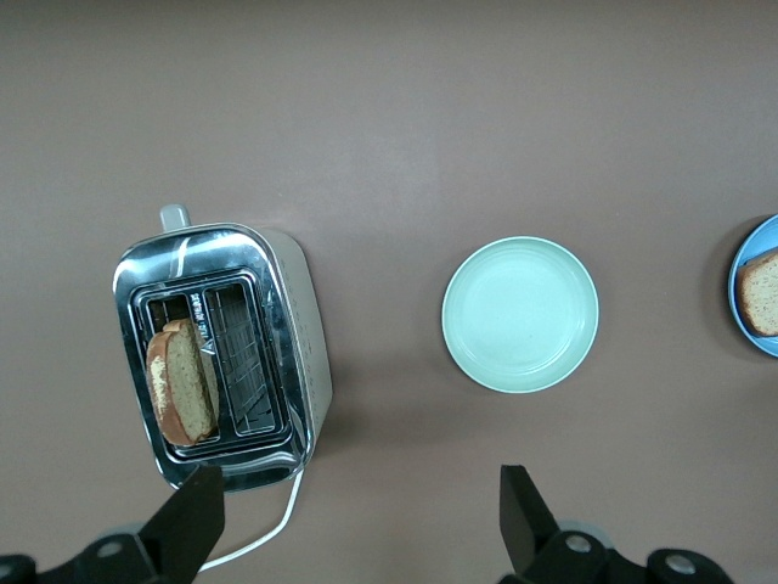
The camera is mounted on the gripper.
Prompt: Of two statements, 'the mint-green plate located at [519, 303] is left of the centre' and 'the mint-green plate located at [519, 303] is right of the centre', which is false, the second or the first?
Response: the first

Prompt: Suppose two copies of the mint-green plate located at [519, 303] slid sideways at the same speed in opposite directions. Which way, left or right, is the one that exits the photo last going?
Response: left

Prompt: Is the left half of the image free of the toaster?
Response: no

